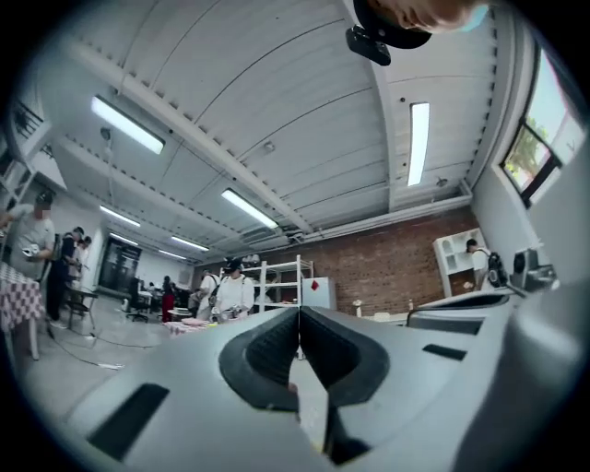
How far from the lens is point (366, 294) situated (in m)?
2.53

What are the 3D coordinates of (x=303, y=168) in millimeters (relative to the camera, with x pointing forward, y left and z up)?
(1925, -93, 1043)

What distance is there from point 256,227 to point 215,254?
8.428 ft

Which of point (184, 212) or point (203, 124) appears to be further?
point (184, 212)

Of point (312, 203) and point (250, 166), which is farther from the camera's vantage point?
point (312, 203)

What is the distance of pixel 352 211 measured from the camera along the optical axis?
9.607 ft

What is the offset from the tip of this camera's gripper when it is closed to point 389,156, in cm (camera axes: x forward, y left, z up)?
(129.5, -114.9, 108.9)

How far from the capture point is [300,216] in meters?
3.13

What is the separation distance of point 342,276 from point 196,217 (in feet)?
12.10

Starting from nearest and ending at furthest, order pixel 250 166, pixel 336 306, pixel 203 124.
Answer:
1. pixel 203 124
2. pixel 250 166
3. pixel 336 306

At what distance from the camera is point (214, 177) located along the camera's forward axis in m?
2.00

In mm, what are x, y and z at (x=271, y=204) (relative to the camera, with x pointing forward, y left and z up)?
(2419, 465, 614)

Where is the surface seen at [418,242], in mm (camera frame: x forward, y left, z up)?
(2236, -2386, -89)

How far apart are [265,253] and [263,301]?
174.9 cm

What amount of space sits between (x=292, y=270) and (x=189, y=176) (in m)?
3.03

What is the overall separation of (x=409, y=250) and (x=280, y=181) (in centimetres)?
275.5

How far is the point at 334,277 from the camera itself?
3013 mm

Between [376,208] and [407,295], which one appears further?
[376,208]

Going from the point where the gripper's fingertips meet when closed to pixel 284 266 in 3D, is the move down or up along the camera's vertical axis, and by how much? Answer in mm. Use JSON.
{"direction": "down", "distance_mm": 611}

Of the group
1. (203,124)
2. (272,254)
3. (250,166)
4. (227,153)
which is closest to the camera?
(203,124)

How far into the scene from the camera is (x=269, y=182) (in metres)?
2.18

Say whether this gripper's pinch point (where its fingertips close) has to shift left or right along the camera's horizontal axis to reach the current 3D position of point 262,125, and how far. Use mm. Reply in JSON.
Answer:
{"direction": "left", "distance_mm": 416}

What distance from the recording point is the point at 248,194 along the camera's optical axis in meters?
2.45

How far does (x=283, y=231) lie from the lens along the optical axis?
11.778 ft

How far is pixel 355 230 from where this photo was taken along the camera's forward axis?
9.379ft

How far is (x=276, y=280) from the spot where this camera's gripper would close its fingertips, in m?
3.72

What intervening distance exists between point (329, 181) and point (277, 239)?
202.5 cm
